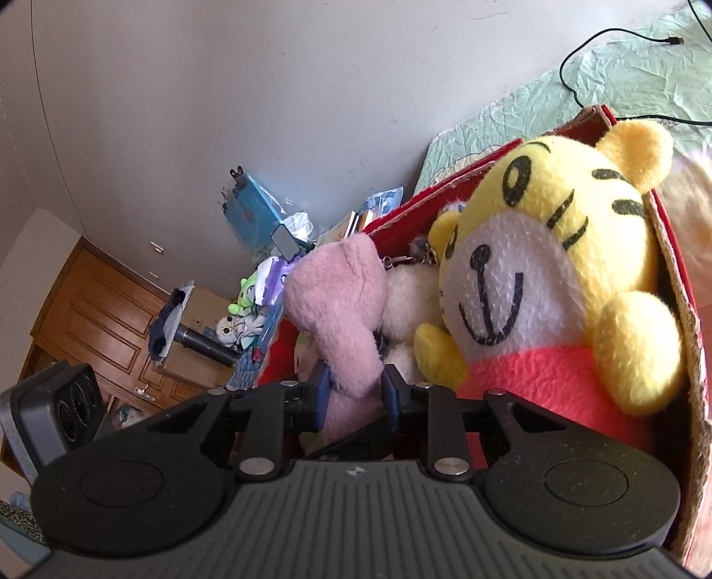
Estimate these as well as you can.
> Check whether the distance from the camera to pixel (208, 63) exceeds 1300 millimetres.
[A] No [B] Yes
A
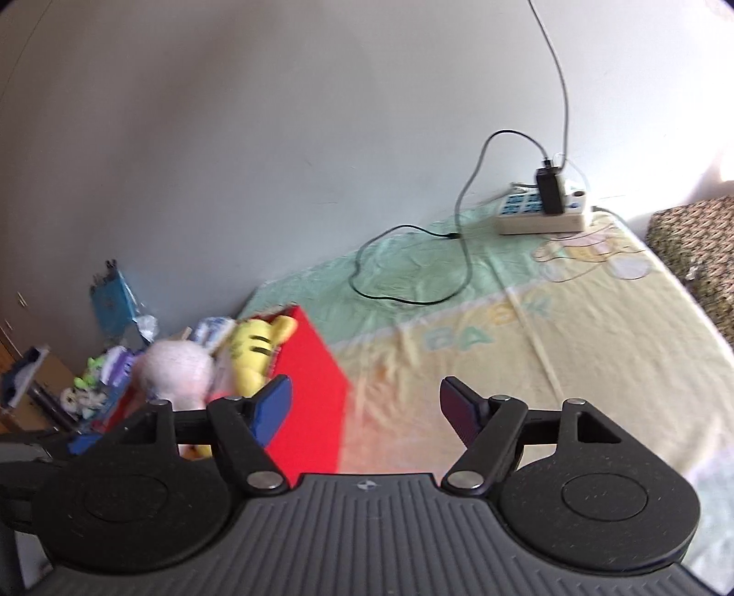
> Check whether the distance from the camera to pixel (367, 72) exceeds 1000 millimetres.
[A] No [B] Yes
A
